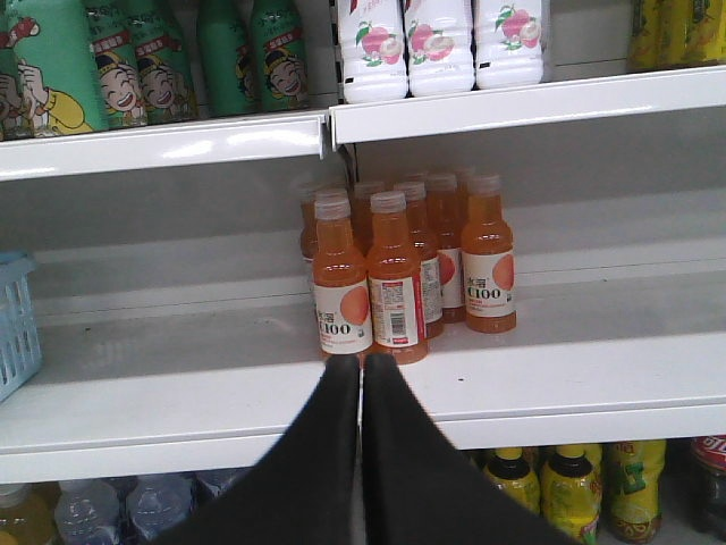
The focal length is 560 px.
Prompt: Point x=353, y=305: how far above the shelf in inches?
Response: 3.2

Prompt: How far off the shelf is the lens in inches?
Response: 12.4

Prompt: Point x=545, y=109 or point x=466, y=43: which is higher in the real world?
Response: point x=466, y=43

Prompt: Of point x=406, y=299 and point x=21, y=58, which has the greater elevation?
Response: point x=21, y=58

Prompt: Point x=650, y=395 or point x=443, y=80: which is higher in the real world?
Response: point x=443, y=80

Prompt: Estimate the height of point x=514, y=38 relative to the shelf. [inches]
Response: 13.4

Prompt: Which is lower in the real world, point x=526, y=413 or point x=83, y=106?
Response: point x=526, y=413

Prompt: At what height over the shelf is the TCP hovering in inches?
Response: 9.9

